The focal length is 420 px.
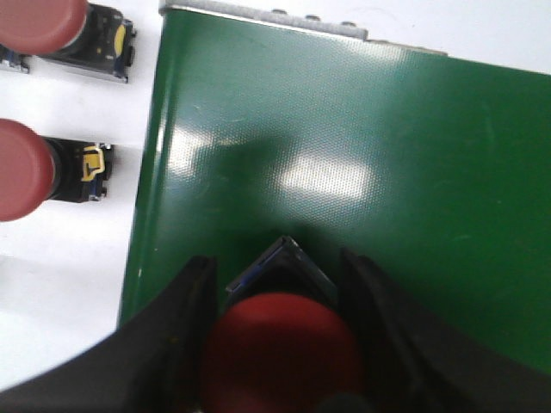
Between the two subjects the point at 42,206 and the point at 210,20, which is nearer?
the point at 210,20

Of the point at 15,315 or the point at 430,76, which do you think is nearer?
the point at 430,76

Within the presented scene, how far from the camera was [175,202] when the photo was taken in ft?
0.539

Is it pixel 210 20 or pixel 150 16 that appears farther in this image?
pixel 150 16

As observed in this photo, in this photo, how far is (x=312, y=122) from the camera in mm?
164

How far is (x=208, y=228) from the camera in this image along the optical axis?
0.542ft

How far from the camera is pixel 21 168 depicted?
154 millimetres

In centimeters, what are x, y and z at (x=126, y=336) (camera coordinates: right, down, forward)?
(-2.8, 2.7, 7.8)

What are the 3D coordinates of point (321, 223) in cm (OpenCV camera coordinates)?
(1.8, 1.4, 16.7)

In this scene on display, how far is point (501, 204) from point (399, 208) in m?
0.040

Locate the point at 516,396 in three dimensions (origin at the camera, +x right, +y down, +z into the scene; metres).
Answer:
(0.034, 0.030, 0.060)

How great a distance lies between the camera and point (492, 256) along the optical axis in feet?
0.557

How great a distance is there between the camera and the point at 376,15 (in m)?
0.229

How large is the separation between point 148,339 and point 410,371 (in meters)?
0.047

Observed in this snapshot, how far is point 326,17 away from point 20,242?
205 millimetres

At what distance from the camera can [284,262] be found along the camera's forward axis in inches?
5.54

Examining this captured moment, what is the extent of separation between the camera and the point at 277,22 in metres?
0.160

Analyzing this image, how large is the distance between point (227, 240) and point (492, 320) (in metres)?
0.111

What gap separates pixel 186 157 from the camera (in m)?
0.163

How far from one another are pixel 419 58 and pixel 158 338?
0.139 metres

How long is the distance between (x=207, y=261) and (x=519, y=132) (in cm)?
13.1
